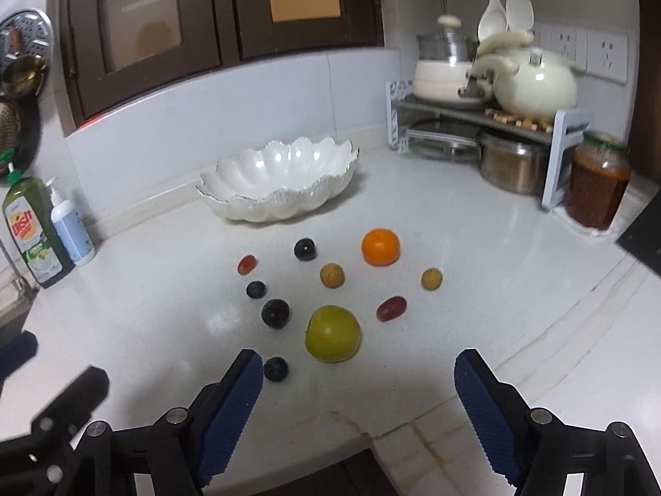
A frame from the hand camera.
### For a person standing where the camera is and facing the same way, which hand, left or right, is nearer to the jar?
Right

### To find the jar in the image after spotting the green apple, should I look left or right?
Right

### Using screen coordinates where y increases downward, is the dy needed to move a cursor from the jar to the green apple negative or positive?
Positive

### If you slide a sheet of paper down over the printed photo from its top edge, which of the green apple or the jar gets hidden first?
The jar

